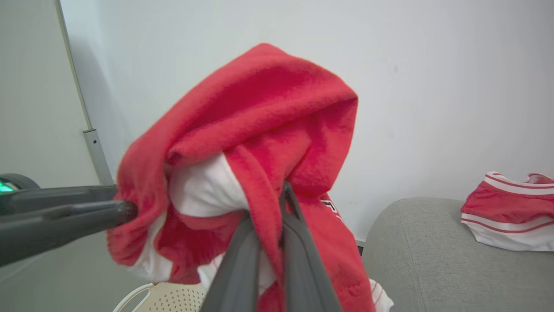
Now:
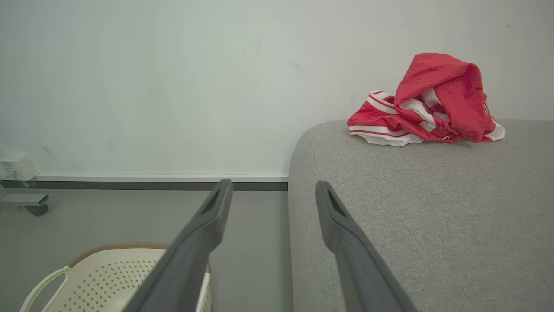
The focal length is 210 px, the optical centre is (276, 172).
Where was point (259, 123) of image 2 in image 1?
[339, 181]
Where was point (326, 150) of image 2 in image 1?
[421, 236]
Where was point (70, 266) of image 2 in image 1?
[154, 283]
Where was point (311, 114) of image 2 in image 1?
[398, 182]
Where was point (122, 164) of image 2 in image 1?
hidden
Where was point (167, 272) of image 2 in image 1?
on the gripper
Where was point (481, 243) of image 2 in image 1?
out of view
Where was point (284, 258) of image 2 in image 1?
out of view
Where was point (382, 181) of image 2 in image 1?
[496, 299]
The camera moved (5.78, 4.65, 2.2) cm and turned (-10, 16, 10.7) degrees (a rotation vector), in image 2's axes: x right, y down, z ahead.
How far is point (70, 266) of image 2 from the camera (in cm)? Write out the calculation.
Same point in image 1: (154, 283)
Lens distortion: too large to triangulate
Estimated depth ≈ 39.7 cm
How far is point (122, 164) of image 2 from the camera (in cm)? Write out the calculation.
Same point in image 1: hidden, so can't triangulate
Estimated depth ≈ 76.2 cm
